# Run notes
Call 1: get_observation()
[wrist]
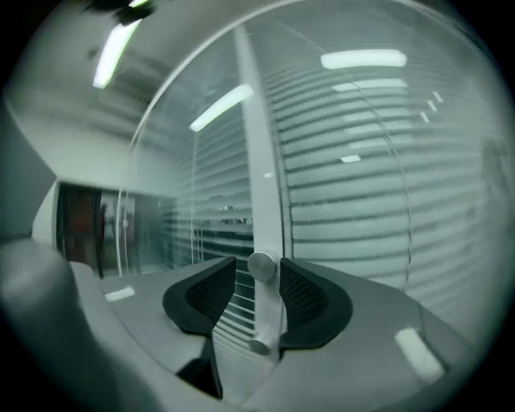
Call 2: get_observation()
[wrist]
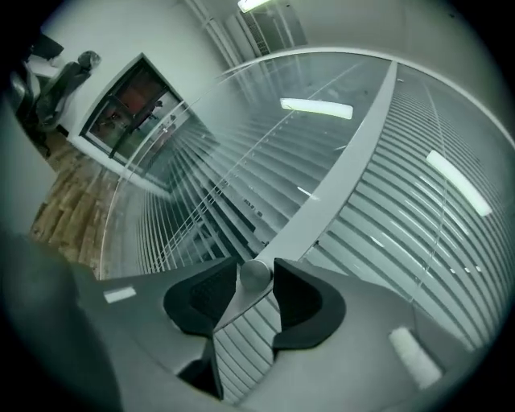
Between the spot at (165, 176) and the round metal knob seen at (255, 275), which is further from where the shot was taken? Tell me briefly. Probably the spot at (165, 176).
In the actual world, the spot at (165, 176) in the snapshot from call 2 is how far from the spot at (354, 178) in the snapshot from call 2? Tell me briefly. That's roughly 0.521 meters.
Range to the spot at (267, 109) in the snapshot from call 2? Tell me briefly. 0.289 meters, roughly.
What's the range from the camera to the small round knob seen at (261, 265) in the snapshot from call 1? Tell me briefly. Close to 0.109 meters.
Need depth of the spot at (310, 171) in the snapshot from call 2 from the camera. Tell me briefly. Approximately 0.166 meters.
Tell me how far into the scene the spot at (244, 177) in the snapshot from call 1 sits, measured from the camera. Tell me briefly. Its depth is about 0.180 meters.
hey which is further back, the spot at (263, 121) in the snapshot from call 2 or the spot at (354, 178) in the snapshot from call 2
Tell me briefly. The spot at (263, 121) in the snapshot from call 2 is deeper.
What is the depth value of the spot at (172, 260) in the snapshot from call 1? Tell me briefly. About 0.269 meters.
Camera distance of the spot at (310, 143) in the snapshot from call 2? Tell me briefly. Around 0.187 meters.
